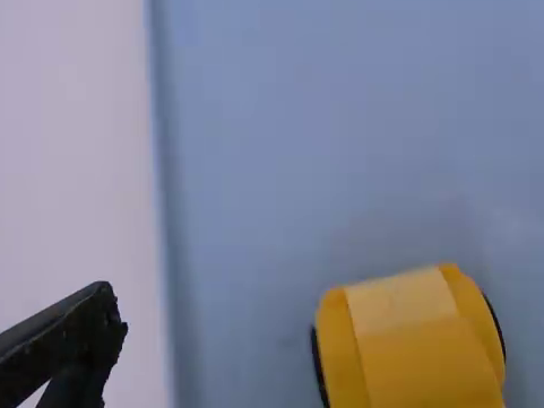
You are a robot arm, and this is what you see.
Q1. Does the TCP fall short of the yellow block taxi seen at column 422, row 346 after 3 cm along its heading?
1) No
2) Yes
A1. 1)

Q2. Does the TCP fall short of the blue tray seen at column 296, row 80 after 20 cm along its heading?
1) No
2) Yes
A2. 1)

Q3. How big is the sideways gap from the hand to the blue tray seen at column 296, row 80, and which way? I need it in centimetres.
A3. left by 1.7 cm

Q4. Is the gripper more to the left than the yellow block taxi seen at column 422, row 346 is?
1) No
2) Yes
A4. 2)

